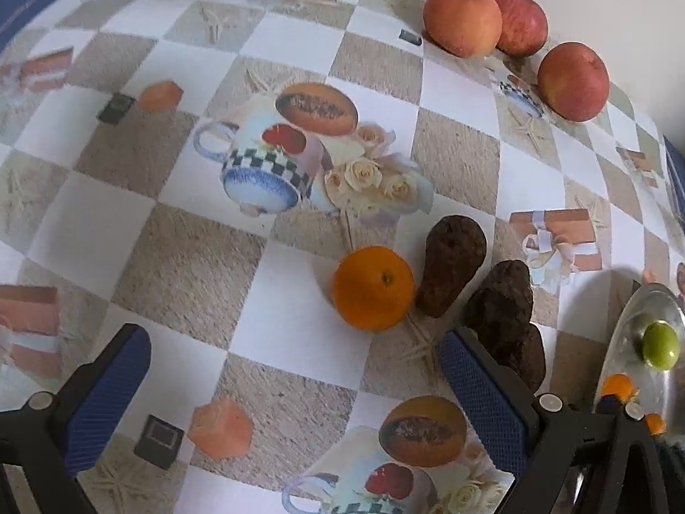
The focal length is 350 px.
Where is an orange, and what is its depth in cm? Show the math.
Position in the image: (373, 287)
Edge pixels: (337, 311), (410, 267)
Span in pixels = √((410 - 337)² + (311 - 267)²) = 85 px
Physical span ≈ 3.8 cm
Distance = focal length · physical span / span in pixels = 350 · 3.8 / 85 = 15.6 cm
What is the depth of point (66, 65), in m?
0.214
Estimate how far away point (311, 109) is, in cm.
21.2
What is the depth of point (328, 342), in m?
0.162
